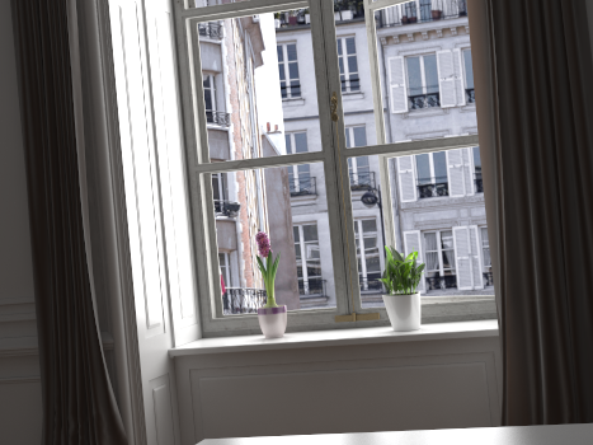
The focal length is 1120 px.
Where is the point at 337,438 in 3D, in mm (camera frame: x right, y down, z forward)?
(85, 449, 2362)

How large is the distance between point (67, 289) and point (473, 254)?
3.86m

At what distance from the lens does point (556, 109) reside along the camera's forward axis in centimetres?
402

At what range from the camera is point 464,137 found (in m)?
4.93

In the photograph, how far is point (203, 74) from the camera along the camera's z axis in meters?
8.11

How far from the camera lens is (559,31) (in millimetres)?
4067

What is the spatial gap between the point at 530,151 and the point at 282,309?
1434 millimetres

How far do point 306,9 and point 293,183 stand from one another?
1.26 metres

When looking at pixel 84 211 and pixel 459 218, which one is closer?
pixel 84 211

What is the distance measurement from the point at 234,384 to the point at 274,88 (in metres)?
3.55

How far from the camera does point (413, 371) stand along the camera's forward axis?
4.71 metres

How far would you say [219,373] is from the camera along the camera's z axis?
4953 millimetres

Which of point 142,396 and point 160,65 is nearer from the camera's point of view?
point 142,396

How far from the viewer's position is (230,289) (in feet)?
26.6

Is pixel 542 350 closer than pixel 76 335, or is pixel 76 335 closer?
pixel 542 350

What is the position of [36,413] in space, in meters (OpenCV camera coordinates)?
(-1.10, 0.81, 4.81)

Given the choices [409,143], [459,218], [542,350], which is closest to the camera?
[542,350]

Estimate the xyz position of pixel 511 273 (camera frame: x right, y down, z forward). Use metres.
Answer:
(0.79, 0.19, 4.14)

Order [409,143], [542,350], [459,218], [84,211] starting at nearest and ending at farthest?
[542,350]
[84,211]
[409,143]
[459,218]

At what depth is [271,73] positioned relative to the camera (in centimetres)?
807

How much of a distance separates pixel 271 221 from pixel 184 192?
2.83 m

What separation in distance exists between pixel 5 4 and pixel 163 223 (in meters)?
1.16

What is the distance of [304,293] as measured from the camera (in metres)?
8.06
